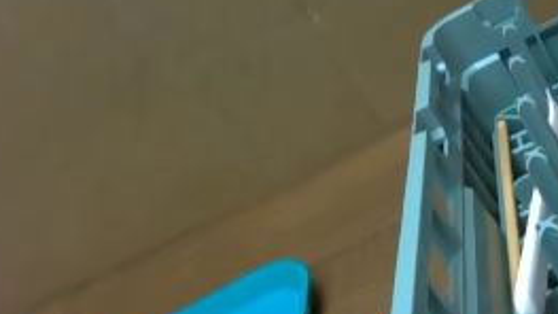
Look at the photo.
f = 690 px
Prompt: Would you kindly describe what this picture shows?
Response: A slightly blurry view of a brown surface shows a grey plastic rack-like structure holding slender items on the right and part of a bright blue object at the bottom.

Prompt: Tell me how far into the scene the rack seen at [448, 160] sits, measured from the camera.
Response: I'd say 36.4 cm.

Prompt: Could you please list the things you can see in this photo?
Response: A grey plastic rack or frame, a thin tan stick, a white item beside it, a bright blue object and a brown surface.

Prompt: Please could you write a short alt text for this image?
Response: Grey plastic rack and part of a blue object on a brown surface.

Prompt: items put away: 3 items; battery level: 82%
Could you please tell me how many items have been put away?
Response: 3 items

